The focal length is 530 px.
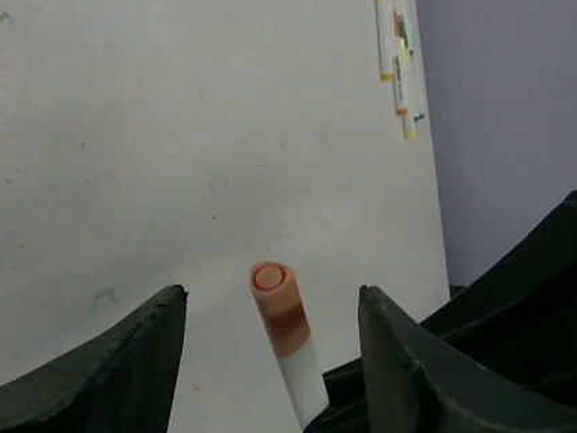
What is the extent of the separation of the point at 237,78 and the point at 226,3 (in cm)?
5.4

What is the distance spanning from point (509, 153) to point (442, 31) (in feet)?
0.64

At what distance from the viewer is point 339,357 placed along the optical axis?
0.50 metres

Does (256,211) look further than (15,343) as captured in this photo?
Yes

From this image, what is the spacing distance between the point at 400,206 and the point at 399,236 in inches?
1.43

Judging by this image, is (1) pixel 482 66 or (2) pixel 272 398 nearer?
(2) pixel 272 398

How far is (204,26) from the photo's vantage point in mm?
360

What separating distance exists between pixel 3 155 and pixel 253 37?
22.0cm

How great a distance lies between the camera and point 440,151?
778 mm

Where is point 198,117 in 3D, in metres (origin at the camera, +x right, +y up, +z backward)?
(-0.060, 0.066, -0.353)

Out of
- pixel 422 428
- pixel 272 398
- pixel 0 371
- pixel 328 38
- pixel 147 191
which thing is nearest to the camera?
pixel 422 428

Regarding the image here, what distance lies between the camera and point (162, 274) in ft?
1.07

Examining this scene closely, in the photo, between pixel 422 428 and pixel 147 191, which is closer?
pixel 422 428

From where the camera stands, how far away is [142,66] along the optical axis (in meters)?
0.32

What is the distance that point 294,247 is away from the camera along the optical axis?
444 millimetres

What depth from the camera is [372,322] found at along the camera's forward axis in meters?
0.12

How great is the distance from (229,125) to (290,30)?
0.407 feet

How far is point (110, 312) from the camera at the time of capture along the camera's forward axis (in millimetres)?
294

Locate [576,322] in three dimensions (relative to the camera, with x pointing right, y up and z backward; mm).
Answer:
(90, -33, -162)

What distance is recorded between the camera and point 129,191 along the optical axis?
306 millimetres

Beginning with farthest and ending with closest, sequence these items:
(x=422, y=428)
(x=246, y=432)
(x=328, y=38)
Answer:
(x=328, y=38) > (x=246, y=432) > (x=422, y=428)

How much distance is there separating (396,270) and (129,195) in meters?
0.39

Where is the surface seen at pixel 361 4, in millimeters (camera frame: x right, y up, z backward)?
(78, 228, -562)
